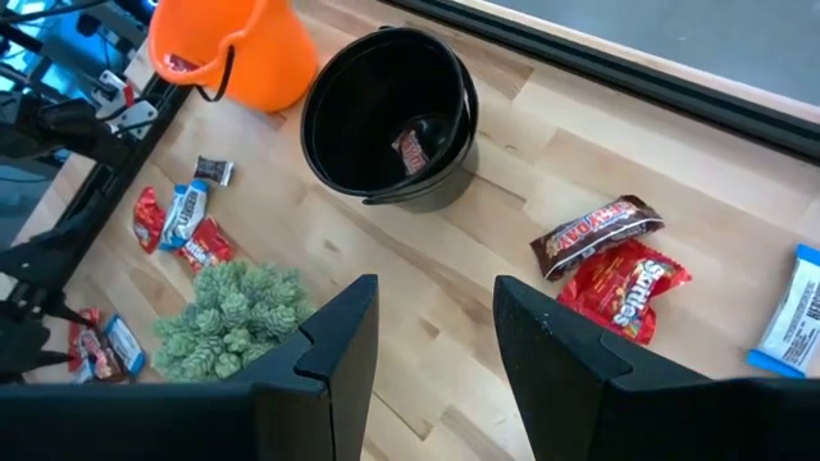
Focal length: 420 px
Q1. Give me the side offset to the dark brown candy near 624,219, measured from the fingertips. Roughly is fine. Reply in plain English.
A1. The TCP must translate sideways to align with the dark brown candy near 624,219, by 160 mm to the right.

Q2. Tell me the up/down offset of the black bucket near 391,108 relative to the end effector's line of sight in the wrist image. Roughly is fine. Reply in plain English.
A2. Measured in the wrist cam image, the black bucket near 391,108's vertical distance from the end effector's aim line is 20 mm up.

Q3. Please say if the black bucket near 391,108 is on the left or right of the tool. Reply in plain English.
A3. From the hand's current position, the black bucket near 391,108 is to the left.

Q4. If the end effector travels 300 mm straight along where it's pointed, does it stop short of the dark brown candy near 624,219? Answer yes or no.
A4. no

Q5. Estimate depth: the black bucket near 391,108. Roughly is fine. Reply in plain English.
A5. From where the picture was taken, the black bucket near 391,108 is about 426 mm away.

